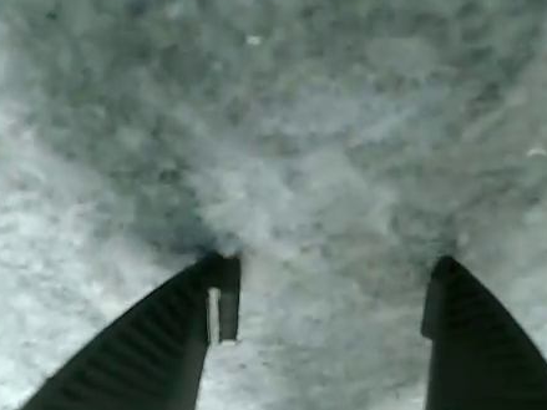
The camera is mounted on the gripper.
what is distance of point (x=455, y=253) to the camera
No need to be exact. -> 11 cm
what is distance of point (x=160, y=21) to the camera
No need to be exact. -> 7 cm
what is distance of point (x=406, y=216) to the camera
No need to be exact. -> 10 cm
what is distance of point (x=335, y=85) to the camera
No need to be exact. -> 8 cm
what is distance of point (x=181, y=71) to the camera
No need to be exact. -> 7 cm
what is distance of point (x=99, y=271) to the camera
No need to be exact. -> 11 cm
